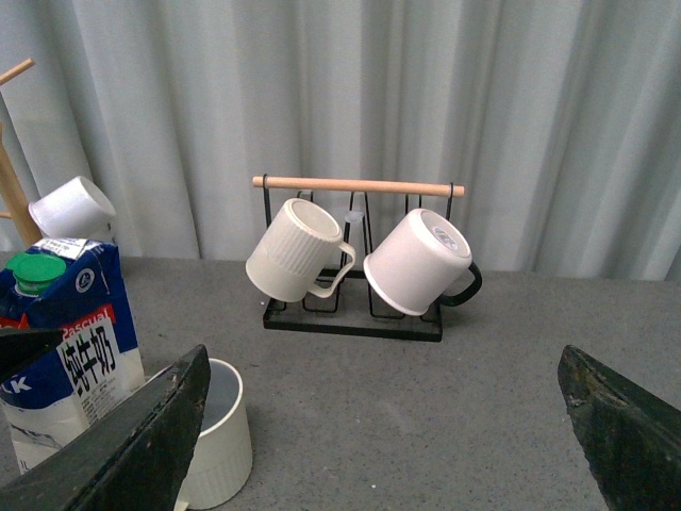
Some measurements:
Q1. Do we move right or left to line up with the green cap?
A1. Left.

